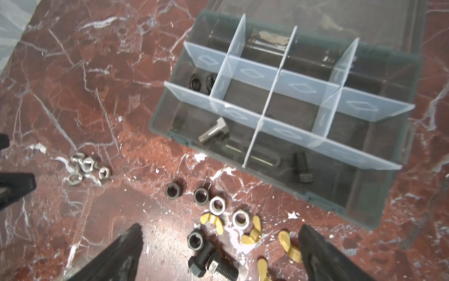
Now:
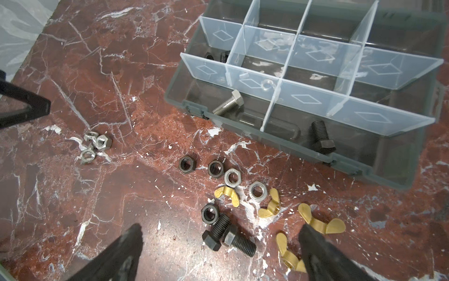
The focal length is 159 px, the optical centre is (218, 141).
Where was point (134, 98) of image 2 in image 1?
[120, 118]
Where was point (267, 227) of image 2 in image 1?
[249, 253]
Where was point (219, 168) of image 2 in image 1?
[204, 194]
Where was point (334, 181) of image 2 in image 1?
[312, 209]
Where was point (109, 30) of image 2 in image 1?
[92, 41]
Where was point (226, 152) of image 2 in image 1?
[212, 177]
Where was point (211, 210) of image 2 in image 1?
[197, 236]
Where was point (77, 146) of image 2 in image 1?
[64, 167]
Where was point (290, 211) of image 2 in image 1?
[271, 238]
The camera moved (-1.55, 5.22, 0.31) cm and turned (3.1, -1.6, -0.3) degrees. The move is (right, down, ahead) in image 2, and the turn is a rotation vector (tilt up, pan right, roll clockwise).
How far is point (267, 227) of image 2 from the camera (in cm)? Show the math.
Match in image 1: (249, 253)
Lens distortion: small, but non-square pixels can throw off triangulation
Depth by eye ≈ 21.0 cm
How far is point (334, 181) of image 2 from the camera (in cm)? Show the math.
Match in image 1: (312, 209)
Lens distortion: small, but non-square pixels can throw off triangulation
Depth by eye ≈ 20.6 cm
